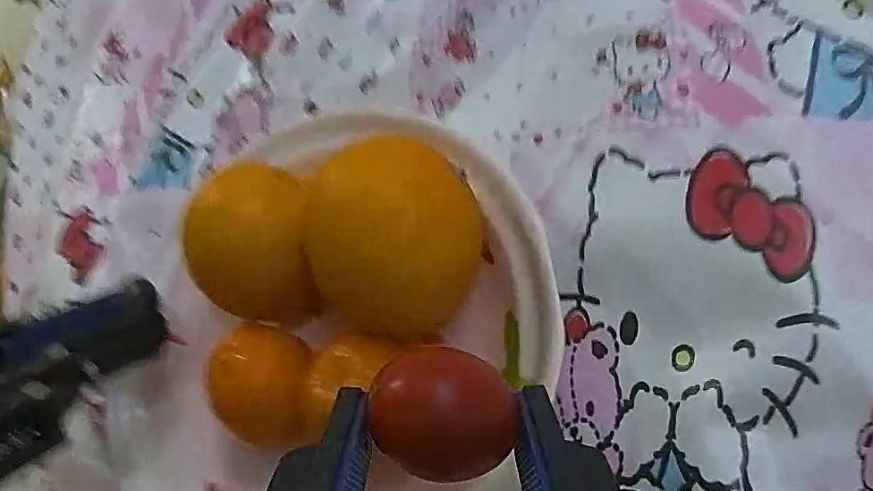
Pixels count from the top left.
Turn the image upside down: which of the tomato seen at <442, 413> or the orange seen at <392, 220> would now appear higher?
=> the tomato
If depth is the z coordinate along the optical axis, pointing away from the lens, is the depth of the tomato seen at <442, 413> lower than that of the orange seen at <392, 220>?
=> yes
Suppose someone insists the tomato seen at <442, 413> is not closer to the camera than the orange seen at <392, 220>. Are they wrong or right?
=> wrong
